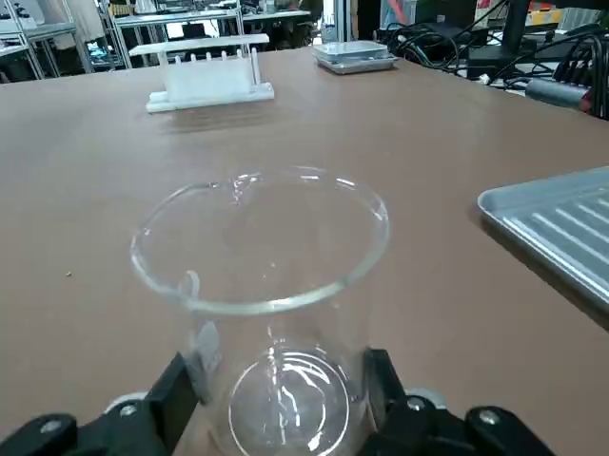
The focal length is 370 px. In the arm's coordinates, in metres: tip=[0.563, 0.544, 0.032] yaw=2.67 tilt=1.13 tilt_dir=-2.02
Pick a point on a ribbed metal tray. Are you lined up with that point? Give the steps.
Ribbed metal tray: pixel (557, 216)
Where the gripper would land, going straight down: (289, 387)
Error right in the picture ~ 0.199 m
Error up in the picture ~ 0.136 m
Picture right, in the arm's axes = (cos(yaw), sin(yaw)) = (cos(2.67), sin(2.67)) = (-0.891, 0.454)
Picture up, in the arm's axes = (-sin(yaw), cos(yaw)) = (-0.454, -0.891)
Move = error right * picture right + error up * picture up = 0.199 * (-0.891, 0.454) + 0.136 * (-0.454, -0.891) = (-0.239, -0.031) m
Target = tip + move = (0.563, 0.544) + (-0.239, -0.031) = (0.324, 0.513) m
Distance to move = sqrt((-0.239)**2 + (-0.031)**2) = 0.241 m
Lined up (within 0.02 m)? 0.241 >= 0.02, so no
